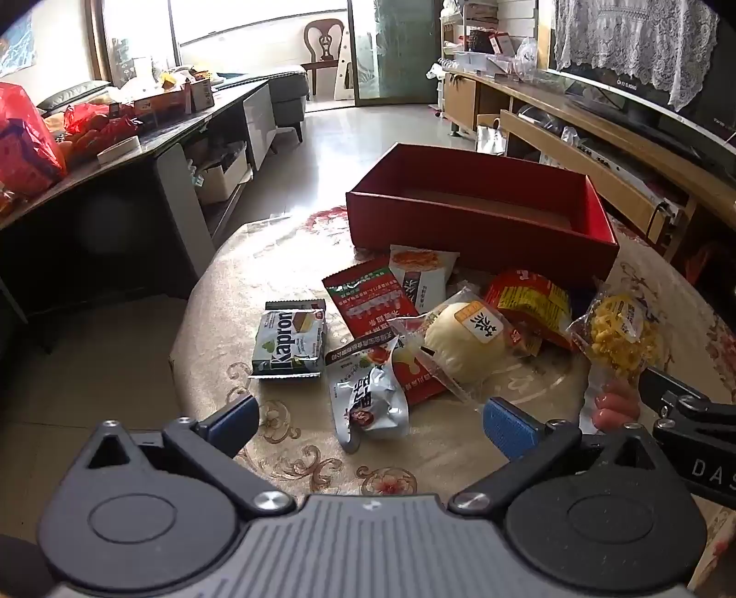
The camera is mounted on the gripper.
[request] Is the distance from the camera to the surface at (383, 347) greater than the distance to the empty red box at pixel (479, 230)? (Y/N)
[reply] N
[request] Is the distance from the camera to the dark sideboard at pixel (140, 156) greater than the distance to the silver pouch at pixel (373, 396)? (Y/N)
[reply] Y
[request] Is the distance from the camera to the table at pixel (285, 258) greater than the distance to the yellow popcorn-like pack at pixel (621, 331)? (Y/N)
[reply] Y
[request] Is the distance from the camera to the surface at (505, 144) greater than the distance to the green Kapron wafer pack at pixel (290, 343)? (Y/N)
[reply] Y
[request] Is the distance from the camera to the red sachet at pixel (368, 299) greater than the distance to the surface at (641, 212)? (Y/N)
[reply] N
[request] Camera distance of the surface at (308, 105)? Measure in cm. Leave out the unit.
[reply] 252.3
